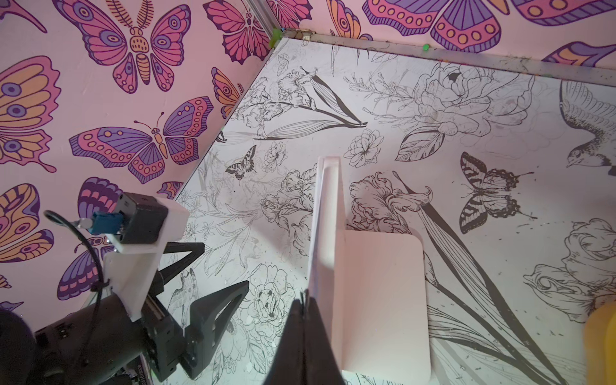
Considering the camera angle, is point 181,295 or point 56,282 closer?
point 181,295

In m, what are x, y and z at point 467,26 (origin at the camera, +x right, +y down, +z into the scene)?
(0.238, -0.217, 0.311)

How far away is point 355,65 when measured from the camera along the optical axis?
414mm

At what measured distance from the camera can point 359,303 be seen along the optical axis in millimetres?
265

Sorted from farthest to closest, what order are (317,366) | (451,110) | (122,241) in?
(451,110), (122,241), (317,366)

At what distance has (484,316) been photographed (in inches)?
8.80

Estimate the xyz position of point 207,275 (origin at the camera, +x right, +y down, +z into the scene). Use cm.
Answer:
(-18.3, 15.5, 41.8)

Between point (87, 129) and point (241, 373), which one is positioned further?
point (87, 129)

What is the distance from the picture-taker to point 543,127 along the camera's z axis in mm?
251

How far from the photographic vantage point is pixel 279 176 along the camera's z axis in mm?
413

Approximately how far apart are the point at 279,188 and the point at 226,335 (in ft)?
0.80

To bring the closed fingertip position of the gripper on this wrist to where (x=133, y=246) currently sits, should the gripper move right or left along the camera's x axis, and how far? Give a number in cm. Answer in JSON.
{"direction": "left", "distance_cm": 13.1}

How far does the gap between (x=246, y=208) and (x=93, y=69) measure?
1.240 feet

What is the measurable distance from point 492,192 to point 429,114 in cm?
12.9

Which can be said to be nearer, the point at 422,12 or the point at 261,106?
the point at 422,12

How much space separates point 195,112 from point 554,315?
70.0cm

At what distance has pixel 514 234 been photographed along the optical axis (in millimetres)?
233

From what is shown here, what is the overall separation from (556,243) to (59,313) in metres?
0.98

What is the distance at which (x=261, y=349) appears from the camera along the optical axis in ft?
1.06

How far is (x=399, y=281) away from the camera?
0.26m

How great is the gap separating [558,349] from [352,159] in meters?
0.28

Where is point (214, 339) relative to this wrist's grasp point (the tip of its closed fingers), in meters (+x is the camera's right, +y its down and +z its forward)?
(-0.089, 0.090, 0.121)

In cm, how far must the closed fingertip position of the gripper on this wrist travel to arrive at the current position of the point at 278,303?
26.6

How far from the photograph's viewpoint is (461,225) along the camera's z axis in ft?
0.84

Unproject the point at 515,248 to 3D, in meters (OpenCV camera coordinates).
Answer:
(0.226, 0.059, 0.230)

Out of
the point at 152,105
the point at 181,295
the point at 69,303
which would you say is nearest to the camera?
the point at 181,295

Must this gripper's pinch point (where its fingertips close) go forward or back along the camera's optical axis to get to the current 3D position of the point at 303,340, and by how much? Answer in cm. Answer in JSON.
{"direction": "back", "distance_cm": 2.4}
